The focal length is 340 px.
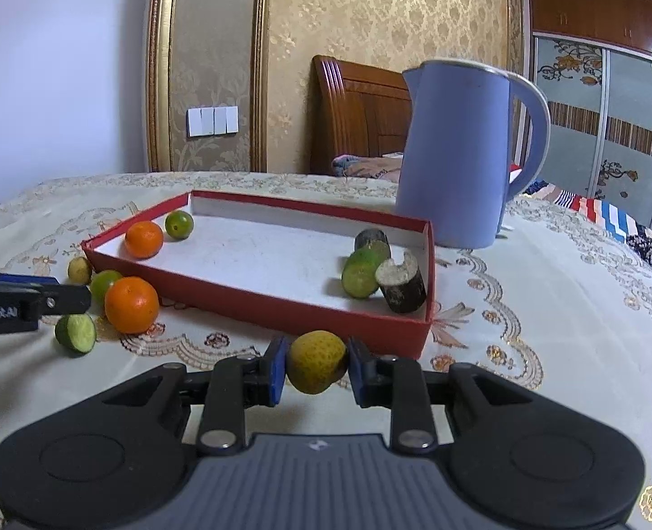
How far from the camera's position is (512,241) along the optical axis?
0.42 meters

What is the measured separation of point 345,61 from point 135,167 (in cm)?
90.3

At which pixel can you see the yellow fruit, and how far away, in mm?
(316, 366), 125 mm

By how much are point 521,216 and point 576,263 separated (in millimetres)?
181

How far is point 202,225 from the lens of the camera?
405mm

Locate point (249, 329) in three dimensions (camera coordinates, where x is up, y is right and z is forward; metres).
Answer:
(-0.047, -0.056, 0.239)

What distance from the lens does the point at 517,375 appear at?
20.3cm

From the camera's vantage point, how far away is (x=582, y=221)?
560mm

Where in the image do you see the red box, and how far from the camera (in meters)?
[281, 311], 0.226 meters

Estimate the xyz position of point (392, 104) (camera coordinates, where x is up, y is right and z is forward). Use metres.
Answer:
(0.721, 0.304, 1.371)

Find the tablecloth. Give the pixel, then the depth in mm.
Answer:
[529, 290], 307 mm

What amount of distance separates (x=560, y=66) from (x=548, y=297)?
350.9 cm

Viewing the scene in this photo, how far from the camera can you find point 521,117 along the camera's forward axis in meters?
2.53

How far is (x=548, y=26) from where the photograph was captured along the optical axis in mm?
2123

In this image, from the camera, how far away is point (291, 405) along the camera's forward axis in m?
0.18

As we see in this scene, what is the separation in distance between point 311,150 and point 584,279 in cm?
113.8

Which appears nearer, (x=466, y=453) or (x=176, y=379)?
(x=466, y=453)

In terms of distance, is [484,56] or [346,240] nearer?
[346,240]

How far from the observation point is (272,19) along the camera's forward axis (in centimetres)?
96.2

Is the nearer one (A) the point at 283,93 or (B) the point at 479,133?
(B) the point at 479,133
